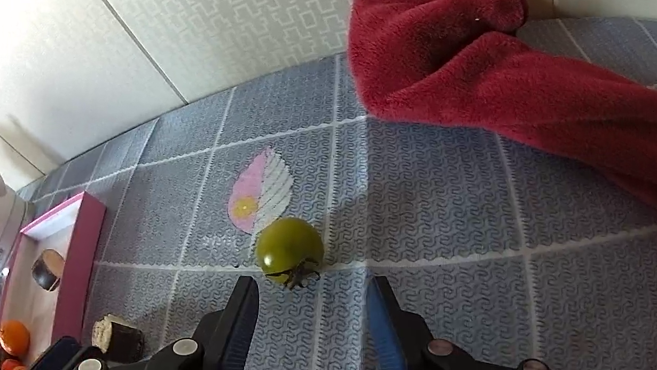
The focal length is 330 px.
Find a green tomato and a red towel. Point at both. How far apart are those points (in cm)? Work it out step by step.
Green tomato: at (289, 245), depth ≈ 15.1 cm
Red towel: at (506, 91), depth ≈ 13.6 cm
Gap across the image ≈ 13.0 cm
Depth gap = 15.1 − 13.6 = 1.5 cm
Straight-line distance = √(gap across the image² + depth gap²) = √(13.0² + 1.5²) = 13.1 cm
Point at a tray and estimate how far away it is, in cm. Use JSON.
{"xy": [83, 252], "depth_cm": 24.0}
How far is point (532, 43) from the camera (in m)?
0.20
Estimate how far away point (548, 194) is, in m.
0.14
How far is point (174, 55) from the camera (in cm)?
28.4
